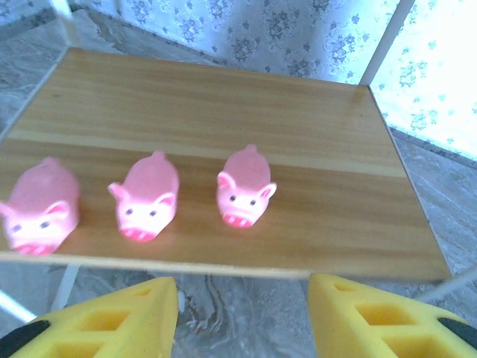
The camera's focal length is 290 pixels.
**Which side of the pink pig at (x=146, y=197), right or left as the camera sees it, would you poke so that it slides closer to the pink toy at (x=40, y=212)?**
right

**If I stand where the camera is, which way do I move my hand to go from the pink pig to the pink toy, right or left?**
left

